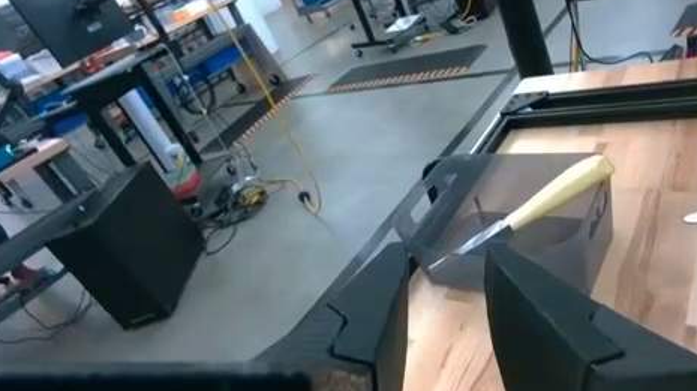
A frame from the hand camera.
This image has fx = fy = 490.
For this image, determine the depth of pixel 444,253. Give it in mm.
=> Its depth is about 471 millimeters.
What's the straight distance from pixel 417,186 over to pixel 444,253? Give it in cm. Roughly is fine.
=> ~11 centimeters
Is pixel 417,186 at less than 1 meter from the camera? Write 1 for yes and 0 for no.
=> 1
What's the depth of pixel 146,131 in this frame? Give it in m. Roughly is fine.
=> I'd estimate 3.32 meters.
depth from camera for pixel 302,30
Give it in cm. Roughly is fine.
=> About 587 centimeters.
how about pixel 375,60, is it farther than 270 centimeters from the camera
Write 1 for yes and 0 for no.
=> 1
